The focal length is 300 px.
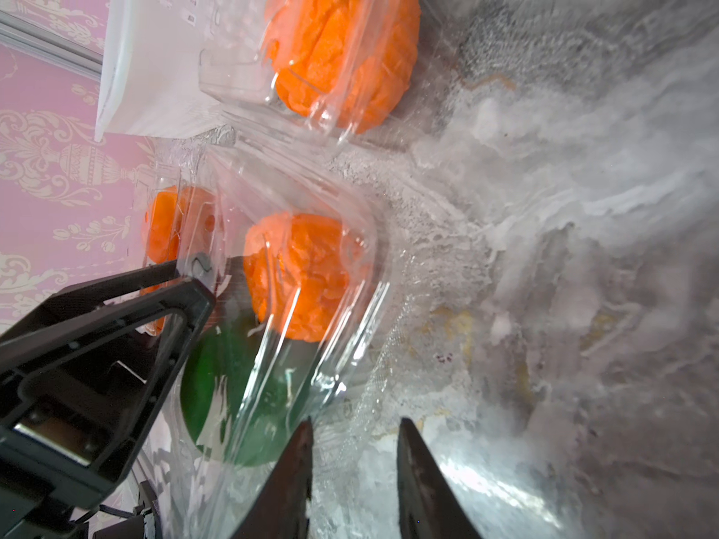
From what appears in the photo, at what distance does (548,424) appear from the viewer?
9.9cm

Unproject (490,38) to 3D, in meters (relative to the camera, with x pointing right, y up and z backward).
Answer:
(0.052, 0.087, -0.122)

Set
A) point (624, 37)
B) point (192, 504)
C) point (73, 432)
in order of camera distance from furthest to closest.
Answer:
point (192, 504) > point (73, 432) > point (624, 37)

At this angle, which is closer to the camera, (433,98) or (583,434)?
(583,434)

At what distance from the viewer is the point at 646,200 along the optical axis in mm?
87

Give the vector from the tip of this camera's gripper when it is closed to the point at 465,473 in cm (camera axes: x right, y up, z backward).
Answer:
(4.2, -2.3, -2.1)

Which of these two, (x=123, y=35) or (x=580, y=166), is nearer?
(x=580, y=166)

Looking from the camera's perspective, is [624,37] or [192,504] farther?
[192,504]

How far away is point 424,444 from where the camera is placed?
0.268 feet

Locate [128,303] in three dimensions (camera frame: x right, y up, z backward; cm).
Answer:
(-9.4, -1.3, -12.0)

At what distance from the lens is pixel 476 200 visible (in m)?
0.12

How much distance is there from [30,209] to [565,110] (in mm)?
831

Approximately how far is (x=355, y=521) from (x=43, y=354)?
0.497 ft

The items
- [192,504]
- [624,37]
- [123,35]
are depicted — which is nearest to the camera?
[624,37]

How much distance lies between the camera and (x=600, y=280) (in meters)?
0.09

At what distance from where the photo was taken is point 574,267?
0.10 meters

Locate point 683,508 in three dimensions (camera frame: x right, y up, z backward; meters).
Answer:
(0.080, -0.055, -0.078)

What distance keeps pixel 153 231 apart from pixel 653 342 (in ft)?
0.92

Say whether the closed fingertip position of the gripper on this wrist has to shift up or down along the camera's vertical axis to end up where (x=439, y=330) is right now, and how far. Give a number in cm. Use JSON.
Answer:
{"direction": "up", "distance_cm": 2.5}

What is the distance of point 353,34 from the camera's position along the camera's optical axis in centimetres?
11.2

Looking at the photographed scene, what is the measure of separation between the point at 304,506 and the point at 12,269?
76.6cm

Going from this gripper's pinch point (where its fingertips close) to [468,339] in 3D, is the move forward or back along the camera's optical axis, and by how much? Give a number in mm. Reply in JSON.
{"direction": "forward", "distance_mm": 24}

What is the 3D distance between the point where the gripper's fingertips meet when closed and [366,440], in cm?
6.5

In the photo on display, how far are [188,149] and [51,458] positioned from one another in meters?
0.44

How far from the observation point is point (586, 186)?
9.7cm

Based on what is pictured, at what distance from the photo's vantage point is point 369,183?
0.17 meters

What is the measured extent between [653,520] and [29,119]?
0.93 m
